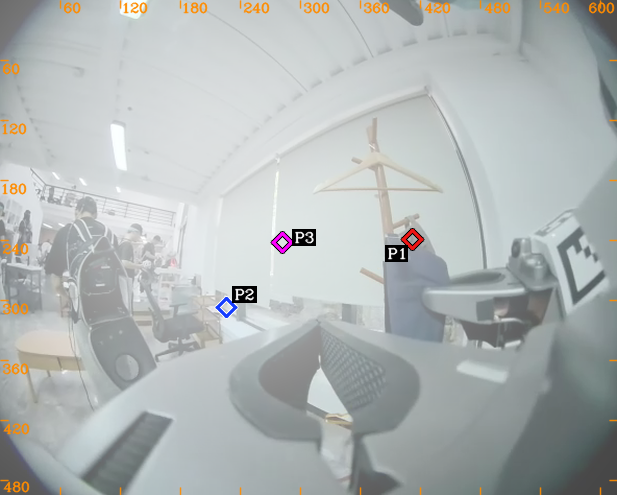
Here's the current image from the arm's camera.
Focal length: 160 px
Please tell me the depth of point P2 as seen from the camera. approx. 260.3 cm
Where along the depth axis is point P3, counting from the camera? approx. 160.2 cm
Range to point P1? approx. 41.0 cm
